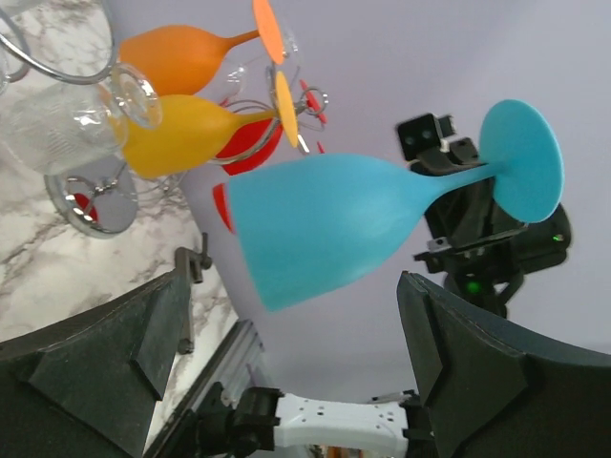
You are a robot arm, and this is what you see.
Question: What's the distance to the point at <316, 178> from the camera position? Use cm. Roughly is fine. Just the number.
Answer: 19

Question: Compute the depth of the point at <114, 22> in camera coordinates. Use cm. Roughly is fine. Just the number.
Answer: 75

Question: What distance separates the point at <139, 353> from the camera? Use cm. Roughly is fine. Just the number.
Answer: 11

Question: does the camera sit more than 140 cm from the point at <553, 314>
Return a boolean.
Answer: False

